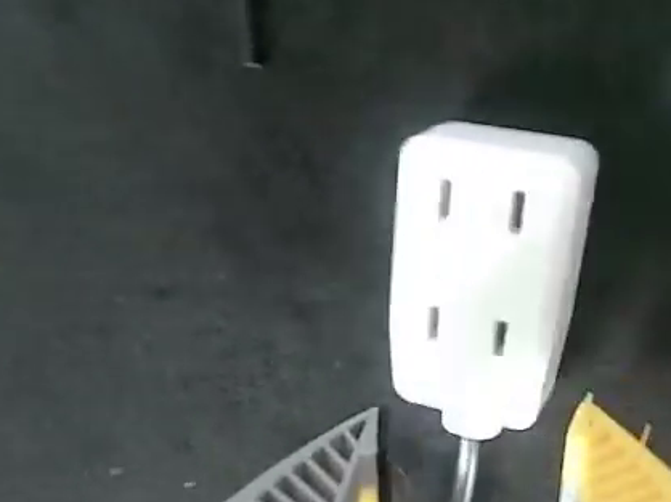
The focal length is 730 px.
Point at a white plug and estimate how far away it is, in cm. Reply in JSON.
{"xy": [495, 201], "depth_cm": 11.8}
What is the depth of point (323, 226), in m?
0.163
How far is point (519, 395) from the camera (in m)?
0.128
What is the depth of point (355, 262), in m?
0.162
